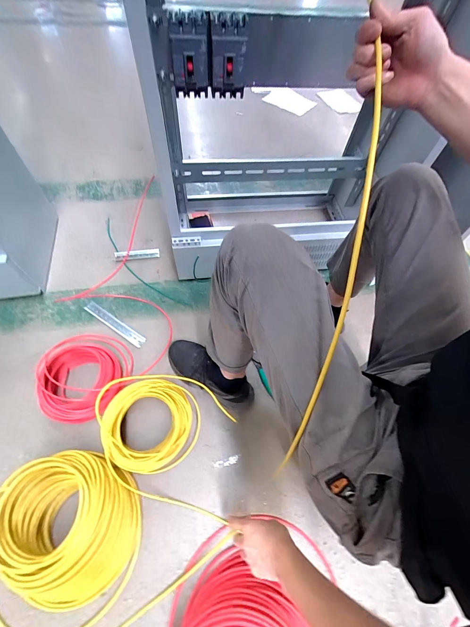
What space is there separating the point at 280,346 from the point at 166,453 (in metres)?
0.395

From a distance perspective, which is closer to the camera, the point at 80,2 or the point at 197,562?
the point at 197,562

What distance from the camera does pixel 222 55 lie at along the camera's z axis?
21.80 inches

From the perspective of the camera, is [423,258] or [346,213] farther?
[346,213]

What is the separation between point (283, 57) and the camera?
0.596m

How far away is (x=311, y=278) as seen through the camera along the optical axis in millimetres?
370

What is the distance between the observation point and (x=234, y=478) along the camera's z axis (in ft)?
2.159

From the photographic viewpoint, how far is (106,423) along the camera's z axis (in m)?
0.606

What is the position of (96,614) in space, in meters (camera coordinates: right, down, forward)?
(-0.273, 0.594, 0.527)

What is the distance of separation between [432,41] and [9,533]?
1.005 metres

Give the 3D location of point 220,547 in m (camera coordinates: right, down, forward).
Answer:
(-0.031, 0.511, 0.582)

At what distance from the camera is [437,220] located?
0.426m

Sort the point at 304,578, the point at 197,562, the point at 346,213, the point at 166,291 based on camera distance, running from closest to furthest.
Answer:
the point at 304,578, the point at 197,562, the point at 166,291, the point at 346,213

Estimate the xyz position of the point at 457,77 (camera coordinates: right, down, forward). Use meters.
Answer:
(0.267, -0.283, 0.320)

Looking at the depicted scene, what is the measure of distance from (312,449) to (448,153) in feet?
2.506

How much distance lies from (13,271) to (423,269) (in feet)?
3.248

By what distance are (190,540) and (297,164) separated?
1052mm

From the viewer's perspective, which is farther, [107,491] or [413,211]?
[107,491]

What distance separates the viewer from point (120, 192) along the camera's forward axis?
3.579 ft

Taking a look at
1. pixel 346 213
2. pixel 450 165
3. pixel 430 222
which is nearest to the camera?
pixel 430 222

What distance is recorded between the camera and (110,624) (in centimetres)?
52.1

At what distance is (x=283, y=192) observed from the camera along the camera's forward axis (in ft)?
3.675

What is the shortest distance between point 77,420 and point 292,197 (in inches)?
42.95
